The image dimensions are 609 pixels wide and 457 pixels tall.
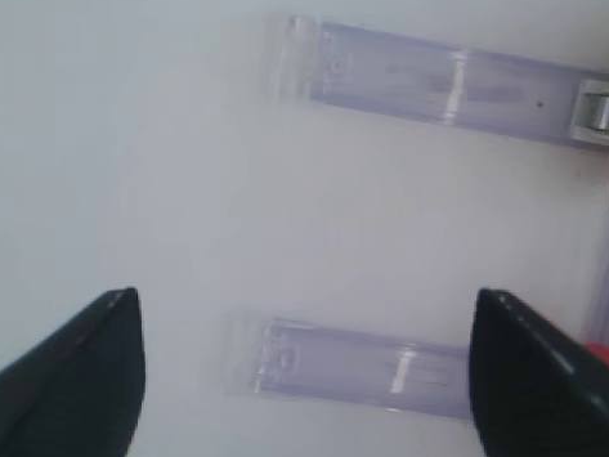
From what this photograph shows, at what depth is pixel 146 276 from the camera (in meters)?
0.294

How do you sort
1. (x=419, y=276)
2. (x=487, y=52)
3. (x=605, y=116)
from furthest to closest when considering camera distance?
1. (x=419, y=276)
2. (x=487, y=52)
3. (x=605, y=116)

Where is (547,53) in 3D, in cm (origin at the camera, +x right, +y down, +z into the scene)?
(10.7, -7.7, 27.4)

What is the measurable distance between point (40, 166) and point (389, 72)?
16.0cm

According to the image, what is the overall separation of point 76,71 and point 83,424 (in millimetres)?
210

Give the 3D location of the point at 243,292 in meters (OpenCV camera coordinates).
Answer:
(-0.028, 0.030, 0.298)

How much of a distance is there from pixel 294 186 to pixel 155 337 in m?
0.097

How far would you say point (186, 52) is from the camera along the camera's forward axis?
26.8 cm

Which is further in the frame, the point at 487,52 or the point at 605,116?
the point at 487,52

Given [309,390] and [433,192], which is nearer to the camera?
[433,192]

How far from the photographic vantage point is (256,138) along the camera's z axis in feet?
0.916

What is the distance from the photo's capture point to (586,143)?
0.935 feet

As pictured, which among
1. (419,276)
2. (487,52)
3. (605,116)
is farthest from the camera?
(419,276)

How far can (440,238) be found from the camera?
0.967 feet

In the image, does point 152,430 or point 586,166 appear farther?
point 152,430

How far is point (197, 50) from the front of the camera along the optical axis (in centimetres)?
26.8

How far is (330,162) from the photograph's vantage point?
0.283m

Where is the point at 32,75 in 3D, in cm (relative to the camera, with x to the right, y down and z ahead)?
(-11.7, -6.6, 26.8)

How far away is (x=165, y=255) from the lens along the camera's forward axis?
292mm

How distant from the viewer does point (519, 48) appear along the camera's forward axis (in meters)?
0.273

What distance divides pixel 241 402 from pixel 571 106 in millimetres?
205

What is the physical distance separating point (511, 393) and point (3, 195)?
247mm

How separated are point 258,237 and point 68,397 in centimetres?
20.4
